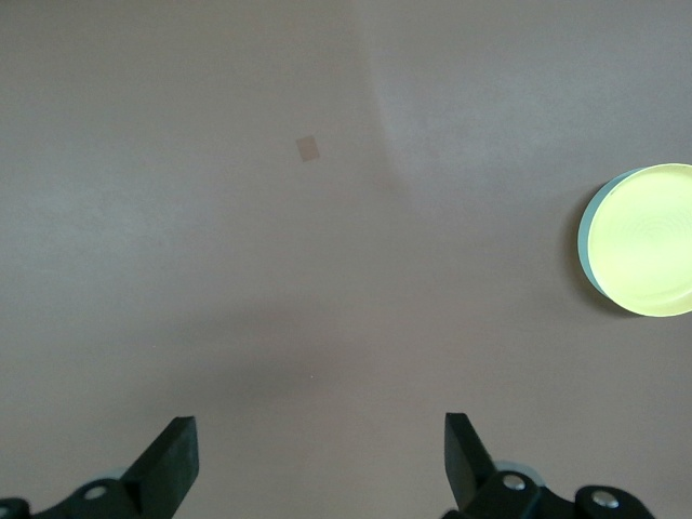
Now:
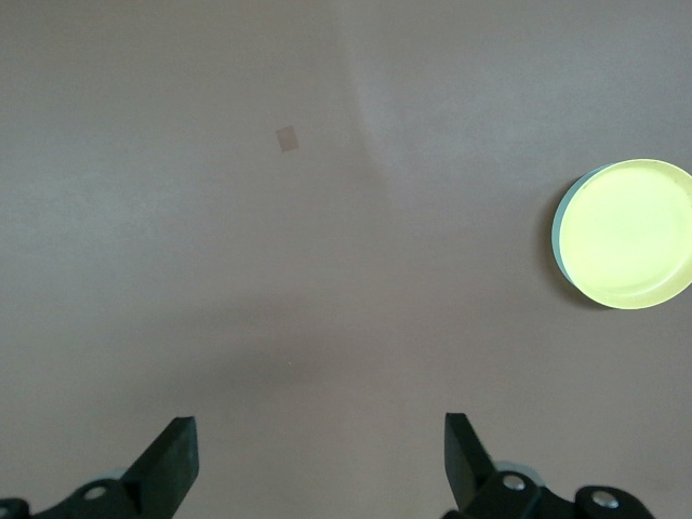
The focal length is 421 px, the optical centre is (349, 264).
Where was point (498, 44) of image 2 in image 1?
[521, 50]
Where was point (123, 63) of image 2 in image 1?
[142, 75]
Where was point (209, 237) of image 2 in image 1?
[228, 249]
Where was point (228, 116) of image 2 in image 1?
[248, 126]
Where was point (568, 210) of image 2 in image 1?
[596, 216]
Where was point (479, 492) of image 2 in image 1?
on the gripper
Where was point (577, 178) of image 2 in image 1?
[603, 184]
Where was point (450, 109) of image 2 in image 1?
[473, 116]
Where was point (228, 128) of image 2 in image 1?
[248, 138]
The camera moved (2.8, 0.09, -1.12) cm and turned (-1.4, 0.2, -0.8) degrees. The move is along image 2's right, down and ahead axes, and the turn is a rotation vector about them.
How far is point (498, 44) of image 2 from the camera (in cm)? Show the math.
In image 1: (521, 50)
Lens distortion: small
With the camera's turn undone = (521, 50) rotated by (1.4, -0.2, 0.8) degrees = (525, 40)
Parallax in x = 525 − 498 = 27 px
Pixels from centre = 525 − 349 = 176 px
Depth = (focal length × move right − pixels from centre × move ahead) ÷ parallax = (421 × 2.8 − 176 × (-1.12)) ÷ 27 = (1178.8 − (-197.12)) ÷ 27 = 1375.92 ÷ 27 = 51.0 cm
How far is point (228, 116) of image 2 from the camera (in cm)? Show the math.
In image 1: (248, 126)
Lens distortion: small
With the camera's turn undone = (248, 126) rotated by (1.4, -0.2, 0.8) degrees = (248, 113)
Parallax in x = 248 − 228 = 20 px
Pixels from centre = 248 − 349 = -101 px
Depth = (focal length × move right − pixels from centre × move ahead) ÷ parallax = (421 × 2.8 − (-101) × (-1.12)) ÷ 20 = (1178.8 − 113.12) ÷ 20 = 1065.68 ÷ 20 = 53.3 cm
